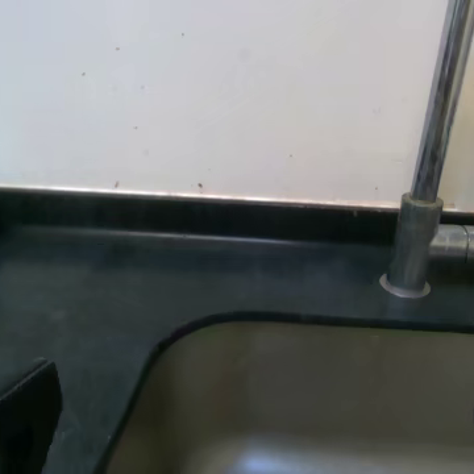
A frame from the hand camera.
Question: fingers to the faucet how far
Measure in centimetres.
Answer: 31.2 centimeters.

